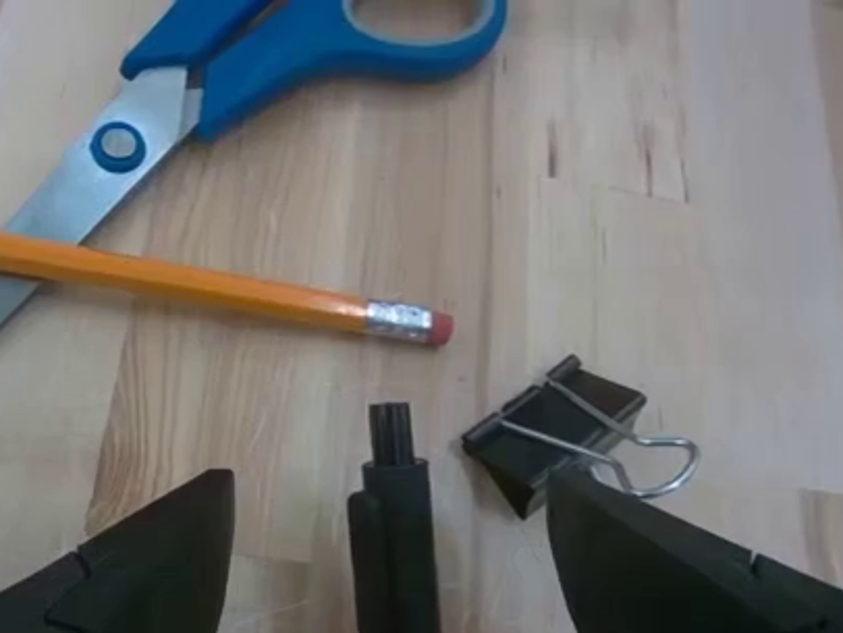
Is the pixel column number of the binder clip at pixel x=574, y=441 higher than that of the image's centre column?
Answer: Yes.
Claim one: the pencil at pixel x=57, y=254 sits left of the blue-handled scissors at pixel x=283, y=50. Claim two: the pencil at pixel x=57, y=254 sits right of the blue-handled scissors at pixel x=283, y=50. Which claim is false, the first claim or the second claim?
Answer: The second claim.
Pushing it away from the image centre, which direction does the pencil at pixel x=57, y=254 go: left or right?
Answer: Left.
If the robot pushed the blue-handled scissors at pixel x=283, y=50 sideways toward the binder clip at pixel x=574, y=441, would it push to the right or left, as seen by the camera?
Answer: Right.
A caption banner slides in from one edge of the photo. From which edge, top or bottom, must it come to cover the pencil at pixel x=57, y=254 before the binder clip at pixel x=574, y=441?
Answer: Top.
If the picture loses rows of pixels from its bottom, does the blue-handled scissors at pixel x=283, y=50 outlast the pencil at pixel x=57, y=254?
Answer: Yes.
